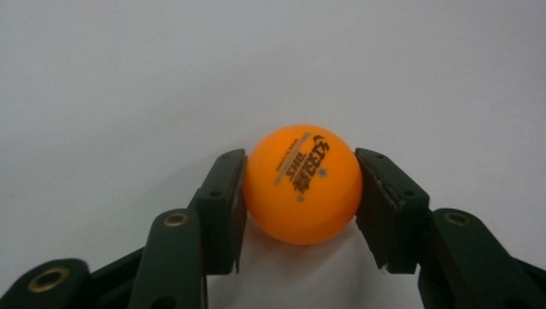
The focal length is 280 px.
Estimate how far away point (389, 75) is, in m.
0.161
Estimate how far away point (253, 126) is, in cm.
13.3
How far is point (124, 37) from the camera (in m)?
0.155
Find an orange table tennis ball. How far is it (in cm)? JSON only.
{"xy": [301, 184], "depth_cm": 7.1}
